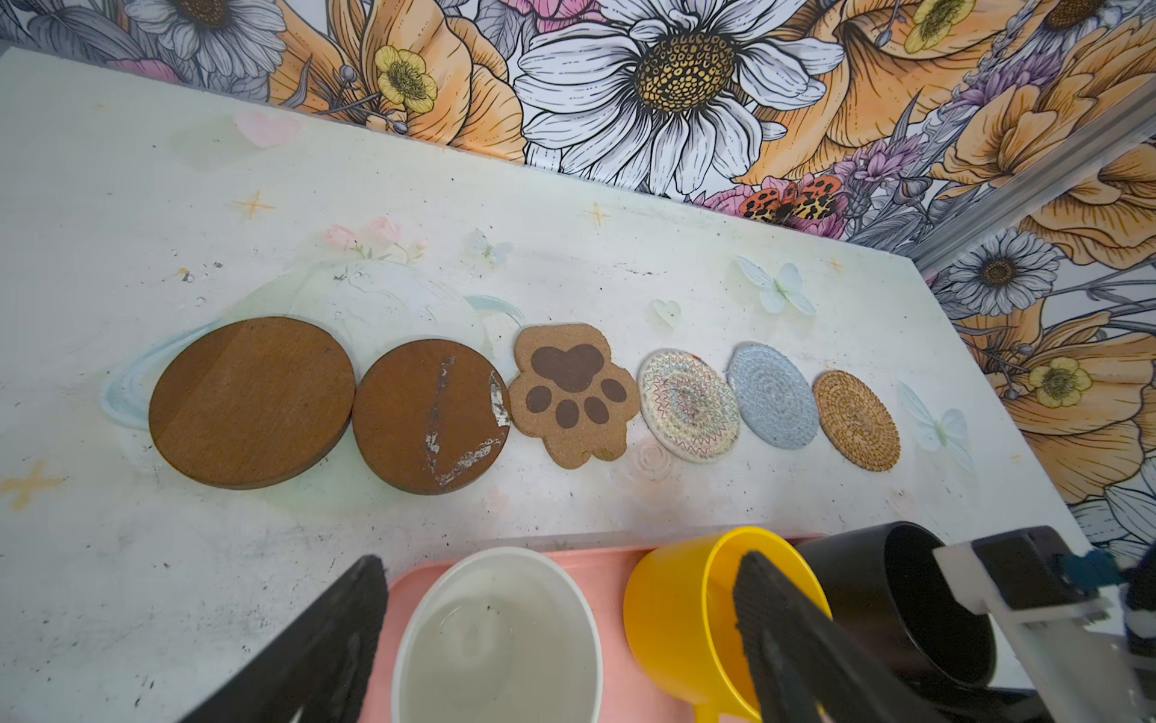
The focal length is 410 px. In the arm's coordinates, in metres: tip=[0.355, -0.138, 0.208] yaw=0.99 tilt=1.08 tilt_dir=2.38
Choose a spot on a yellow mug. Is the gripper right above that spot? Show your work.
Yellow mug: at (684, 638)
Spot straight below the gripper: (462, 618)
Error right in the image ~ 0.102 m
Error up in the image ~ -0.011 m
Image right, in the arm's axes = (cos(yaw), sin(yaw)) = (cos(0.99), sin(0.99)) = (0.549, 0.836)
Image up, in the arm's axes = (-sin(yaw), cos(yaw)) = (-0.836, 0.549)
Move = error right * image right + error up * image up = 0.102 * (0.549, 0.836) + (-0.011) * (-0.836, 0.549) = (0.065, 0.079) m
Target = tip + move = (0.355, -0.138) + (0.065, 0.079) = (0.420, -0.059) m
Length of the move = sqrt(0.065**2 + 0.079**2) = 0.102 m
Lined up (within 0.02 m)? 0.102 >= 0.02, so no
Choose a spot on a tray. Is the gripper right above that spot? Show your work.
Tray: at (599, 568)
Spot straight below the gripper: (462, 618)
Error right in the image ~ 0.092 m
Error up in the image ~ 0.028 m
Image right, in the arm's axes = (cos(yaw), sin(yaw)) = (cos(0.99), sin(0.99)) = (0.549, 0.836)
Image up, in the arm's axes = (-sin(yaw), cos(yaw)) = (-0.836, 0.549)
Move = error right * image right + error up * image up = 0.092 * (0.549, 0.836) + 0.028 * (-0.836, 0.549) = (0.027, 0.092) m
Target = tip + move = (0.355, -0.138) + (0.027, 0.092) = (0.382, -0.046) m
Length of the move = sqrt(0.027**2 + 0.092**2) = 0.096 m
Lined up (within 0.02 m)? 0.096 >= 0.02, so no
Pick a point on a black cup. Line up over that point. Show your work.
Black cup: at (909, 643)
Spot straight below the gripper: (462, 618)
Error right in the image ~ 0.232 m
Error up in the image ~ -0.015 m
Image right, in the arm's axes = (cos(yaw), sin(yaw)) = (cos(0.99), sin(0.99)) = (0.549, 0.836)
Image up, in the arm's axes = (-sin(yaw), cos(yaw)) = (-0.836, 0.549)
Move = error right * image right + error up * image up = 0.232 * (0.549, 0.836) + (-0.015) * (-0.836, 0.549) = (0.140, 0.186) m
Target = tip + move = (0.355, -0.138) + (0.140, 0.186) = (0.495, 0.048) m
Length of the move = sqrt(0.140**2 + 0.186**2) = 0.233 m
Lined up already (within 0.02 m)? 0.233 >= 0.02, so no
